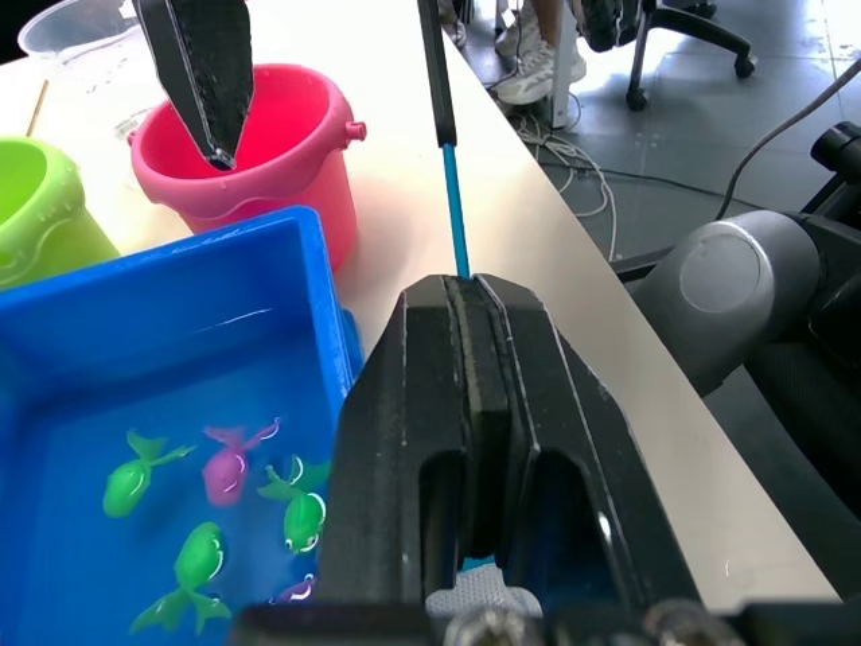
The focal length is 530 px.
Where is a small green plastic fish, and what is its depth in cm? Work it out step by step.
Pixel: (306, 510)
Opposite edges: (288, 547), (296, 456)
Size in pixels = √((296 - 288)² + (547 - 456)²) = 91 px
Actual size ≈ 3.7 cm
Depth = focal length · actual size / size in pixels = 530 · 3.7 / 91 = 21.5 cm
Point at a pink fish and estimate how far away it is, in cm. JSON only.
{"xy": [225, 471], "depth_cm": 22.3}
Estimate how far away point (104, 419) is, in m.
0.258
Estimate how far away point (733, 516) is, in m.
0.201
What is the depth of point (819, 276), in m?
0.362
